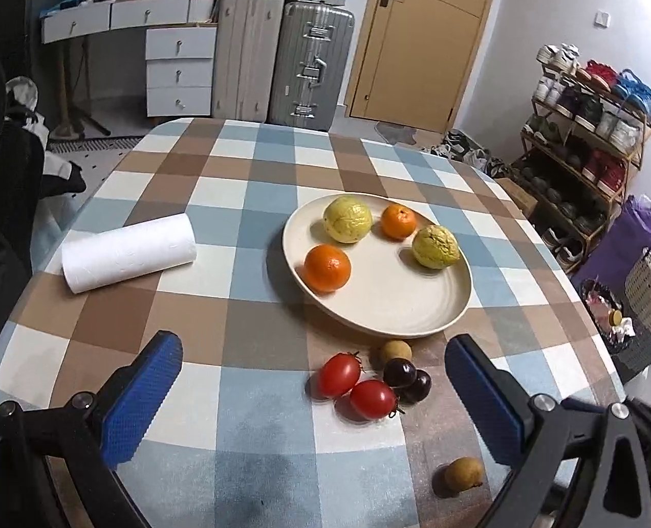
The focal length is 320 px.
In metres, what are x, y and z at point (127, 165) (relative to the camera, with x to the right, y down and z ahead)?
(-0.284, -0.138, 0.370)

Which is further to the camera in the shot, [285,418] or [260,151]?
[260,151]

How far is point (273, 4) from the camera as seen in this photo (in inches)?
41.32

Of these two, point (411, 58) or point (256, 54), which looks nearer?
point (256, 54)

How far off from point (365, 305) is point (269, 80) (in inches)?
56.75

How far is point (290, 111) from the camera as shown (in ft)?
4.815

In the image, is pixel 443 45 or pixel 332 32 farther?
pixel 443 45

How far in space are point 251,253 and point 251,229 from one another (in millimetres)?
37

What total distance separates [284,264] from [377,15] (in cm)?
206.1

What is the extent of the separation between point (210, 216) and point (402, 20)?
2107mm

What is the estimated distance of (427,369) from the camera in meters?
0.251

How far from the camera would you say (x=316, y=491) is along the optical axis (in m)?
0.166

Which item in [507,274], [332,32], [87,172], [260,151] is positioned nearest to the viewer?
[507,274]

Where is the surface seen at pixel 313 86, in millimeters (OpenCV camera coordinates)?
(-53, -881, 1385)

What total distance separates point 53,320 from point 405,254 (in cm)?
36.3

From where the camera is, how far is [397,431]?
0.207 meters

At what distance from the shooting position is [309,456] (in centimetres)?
18.3

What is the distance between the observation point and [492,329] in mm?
297

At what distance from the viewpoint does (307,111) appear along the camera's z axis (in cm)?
148.4

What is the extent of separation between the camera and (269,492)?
0.522 feet

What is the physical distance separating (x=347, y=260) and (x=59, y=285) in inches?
10.76

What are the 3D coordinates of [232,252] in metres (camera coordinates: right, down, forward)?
(-0.091, -0.011, 0.300)

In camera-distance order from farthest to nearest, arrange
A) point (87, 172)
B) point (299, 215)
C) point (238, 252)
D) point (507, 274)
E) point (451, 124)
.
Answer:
point (451, 124) > point (87, 172) > point (507, 274) > point (299, 215) > point (238, 252)
